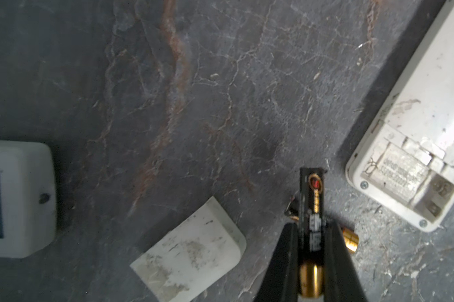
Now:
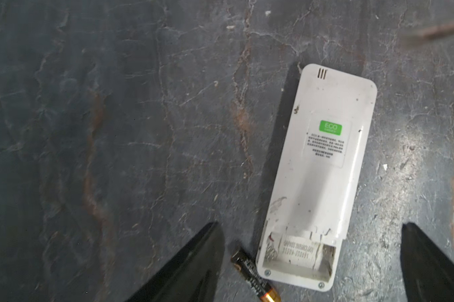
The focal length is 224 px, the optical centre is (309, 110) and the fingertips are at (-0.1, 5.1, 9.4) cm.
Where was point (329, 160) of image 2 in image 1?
out of view
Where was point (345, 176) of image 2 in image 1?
out of view
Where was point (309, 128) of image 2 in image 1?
out of view
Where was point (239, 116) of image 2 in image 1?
out of view
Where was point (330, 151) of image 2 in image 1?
out of view
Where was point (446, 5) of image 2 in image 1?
out of view
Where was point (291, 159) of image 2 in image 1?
[444, 54]
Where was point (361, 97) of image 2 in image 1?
out of view
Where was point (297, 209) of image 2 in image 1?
[429, 121]
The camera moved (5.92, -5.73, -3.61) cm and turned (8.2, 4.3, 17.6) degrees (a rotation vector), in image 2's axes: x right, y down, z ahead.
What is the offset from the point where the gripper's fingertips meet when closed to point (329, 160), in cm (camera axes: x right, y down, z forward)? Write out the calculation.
Same point in image 1: out of view, so can't triangulate
Depth ≈ 15.2 cm
Right of the camera ≈ 1.3 cm
Down from the camera ≈ 3.2 cm
From the fingertips = (right, down, depth) - fingertips = (1.3, 3.2, 15.2) - (-0.1, 5.1, 9.4) = (1.4, -1.9, 5.8) cm
Would closing now pinch that exact spot? no
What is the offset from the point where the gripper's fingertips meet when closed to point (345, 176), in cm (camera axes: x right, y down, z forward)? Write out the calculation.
Same point in image 1: out of view, so can't triangulate
Depth ≈ 15.3 cm
Right of the camera ≈ 2.5 cm
Down from the camera ≈ 4.3 cm
From the fingertips = (right, down, depth) - fingertips = (2.5, 4.3, 15.3) - (-0.1, 5.1, 9.4) = (2.6, -0.8, 5.9) cm
Would closing now pinch that exact spot? no
